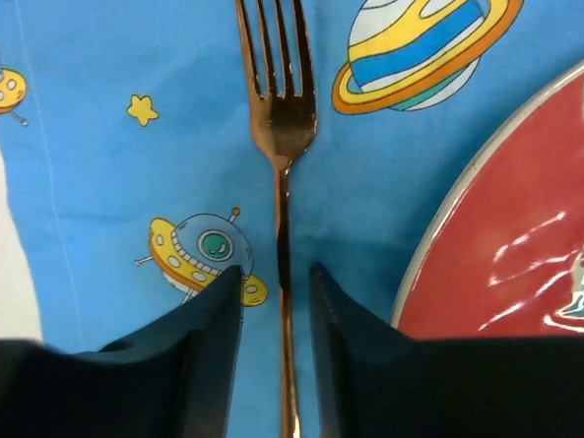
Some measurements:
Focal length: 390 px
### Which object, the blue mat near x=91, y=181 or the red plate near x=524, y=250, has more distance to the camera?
the blue mat

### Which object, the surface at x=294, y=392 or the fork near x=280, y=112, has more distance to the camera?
the surface at x=294, y=392

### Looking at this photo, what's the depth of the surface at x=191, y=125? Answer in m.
approximately 0.14 meters

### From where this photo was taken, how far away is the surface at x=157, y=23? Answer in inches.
approximately 5 inches

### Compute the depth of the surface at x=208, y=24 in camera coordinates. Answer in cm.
approximately 13 centimeters

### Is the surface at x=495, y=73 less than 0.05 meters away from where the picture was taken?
no

